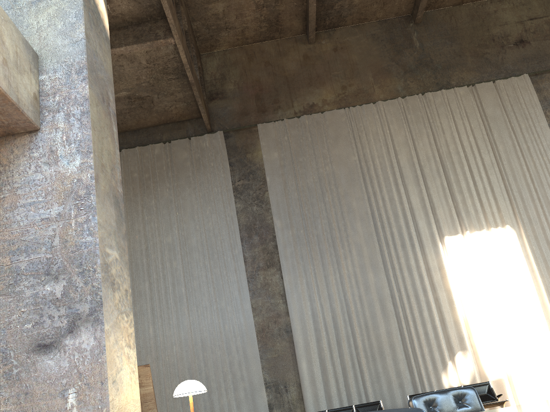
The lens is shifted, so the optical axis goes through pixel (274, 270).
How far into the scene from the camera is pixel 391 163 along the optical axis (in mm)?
12634

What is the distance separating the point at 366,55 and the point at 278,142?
386 cm

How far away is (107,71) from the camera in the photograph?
433 centimetres

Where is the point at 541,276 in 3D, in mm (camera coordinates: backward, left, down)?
(-11542, -6521, 153)

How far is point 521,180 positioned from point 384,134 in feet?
12.3

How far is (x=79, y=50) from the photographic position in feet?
12.6

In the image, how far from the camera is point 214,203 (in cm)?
1261

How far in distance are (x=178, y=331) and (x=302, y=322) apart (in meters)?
3.07

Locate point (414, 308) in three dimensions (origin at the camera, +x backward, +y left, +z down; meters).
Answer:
(-11.51, -3.41, 0.94)

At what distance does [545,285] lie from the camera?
37.6 feet

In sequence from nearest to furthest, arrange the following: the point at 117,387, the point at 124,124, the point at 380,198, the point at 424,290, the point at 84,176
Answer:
the point at 117,387 → the point at 84,176 → the point at 424,290 → the point at 380,198 → the point at 124,124

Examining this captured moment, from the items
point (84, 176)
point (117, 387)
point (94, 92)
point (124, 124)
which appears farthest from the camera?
point (124, 124)

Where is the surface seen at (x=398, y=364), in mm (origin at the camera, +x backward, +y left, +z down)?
(-11141, -2922, 2240)

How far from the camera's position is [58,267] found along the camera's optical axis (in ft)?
10.9

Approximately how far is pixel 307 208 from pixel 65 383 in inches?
389

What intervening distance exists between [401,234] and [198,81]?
658 centimetres

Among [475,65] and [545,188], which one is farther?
[475,65]

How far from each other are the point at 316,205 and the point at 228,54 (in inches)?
223

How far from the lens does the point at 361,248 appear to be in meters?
12.0

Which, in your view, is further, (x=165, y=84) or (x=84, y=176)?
(x=165, y=84)

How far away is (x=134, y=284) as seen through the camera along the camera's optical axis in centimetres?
1217

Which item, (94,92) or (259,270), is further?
(259,270)

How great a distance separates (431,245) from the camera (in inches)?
470
